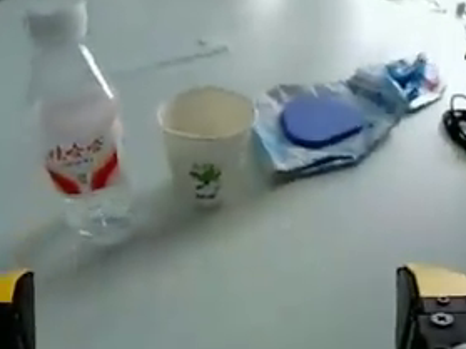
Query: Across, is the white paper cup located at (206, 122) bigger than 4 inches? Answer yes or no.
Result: no
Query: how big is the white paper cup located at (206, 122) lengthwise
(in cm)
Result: 10
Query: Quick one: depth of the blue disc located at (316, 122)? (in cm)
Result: 37
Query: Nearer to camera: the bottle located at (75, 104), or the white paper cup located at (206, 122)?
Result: bottle
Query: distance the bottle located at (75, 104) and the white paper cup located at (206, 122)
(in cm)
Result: 13
